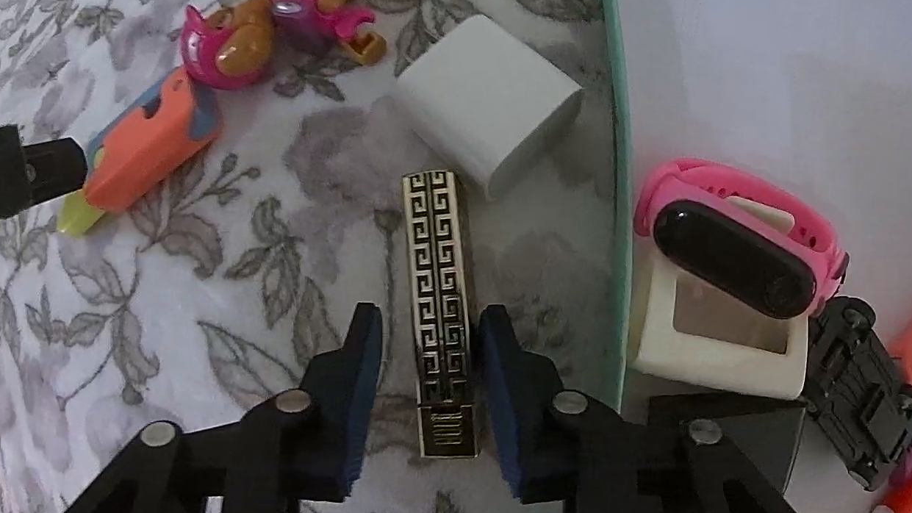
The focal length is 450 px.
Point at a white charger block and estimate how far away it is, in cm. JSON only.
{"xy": [480, 95], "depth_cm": 12.5}
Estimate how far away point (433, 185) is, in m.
0.127
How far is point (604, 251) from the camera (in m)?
0.132
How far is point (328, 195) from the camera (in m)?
0.155
